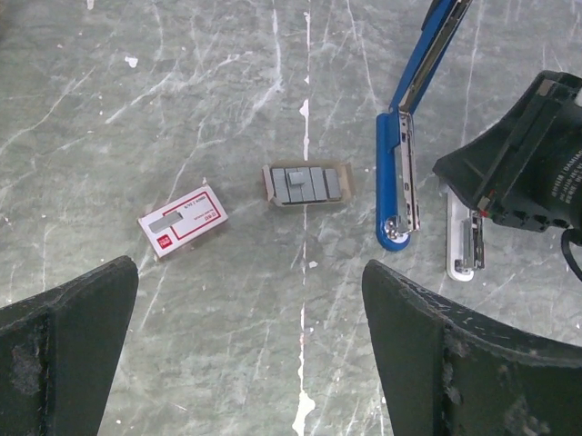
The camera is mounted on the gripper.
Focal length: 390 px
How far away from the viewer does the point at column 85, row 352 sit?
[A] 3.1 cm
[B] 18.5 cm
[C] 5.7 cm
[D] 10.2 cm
D
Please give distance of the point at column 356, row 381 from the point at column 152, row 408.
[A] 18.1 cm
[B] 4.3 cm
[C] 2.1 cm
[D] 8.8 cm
A
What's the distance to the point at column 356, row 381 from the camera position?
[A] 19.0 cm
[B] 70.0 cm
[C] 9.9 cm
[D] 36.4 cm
D
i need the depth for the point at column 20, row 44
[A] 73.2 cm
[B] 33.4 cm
B
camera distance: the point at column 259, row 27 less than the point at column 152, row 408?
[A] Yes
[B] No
B
